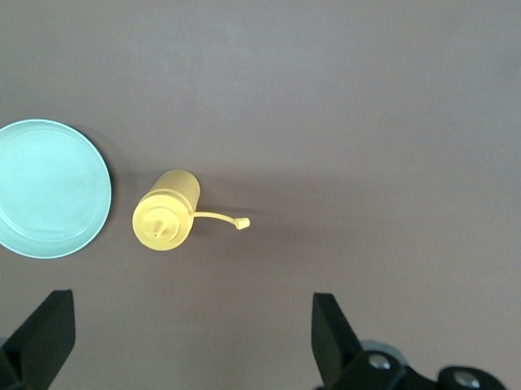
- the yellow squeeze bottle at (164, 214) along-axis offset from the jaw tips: 252 millimetres
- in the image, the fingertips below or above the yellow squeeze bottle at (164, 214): below
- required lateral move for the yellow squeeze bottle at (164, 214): left
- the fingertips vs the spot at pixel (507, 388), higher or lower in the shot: higher
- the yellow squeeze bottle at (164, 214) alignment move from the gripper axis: left: 48 millimetres, down: 30 millimetres
